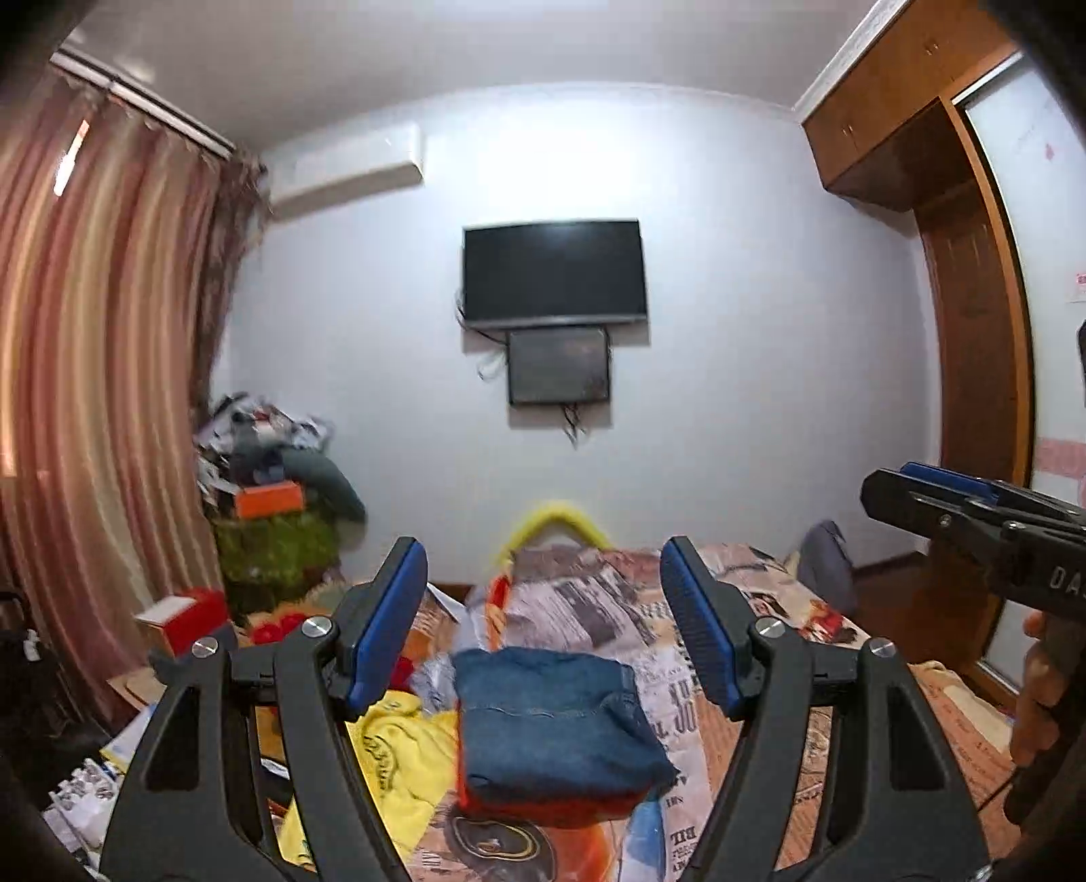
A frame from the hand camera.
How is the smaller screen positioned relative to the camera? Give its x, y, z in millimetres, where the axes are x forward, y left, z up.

(1572, -64, 274)

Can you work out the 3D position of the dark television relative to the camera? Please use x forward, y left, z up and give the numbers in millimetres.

(1545, -39, 654)

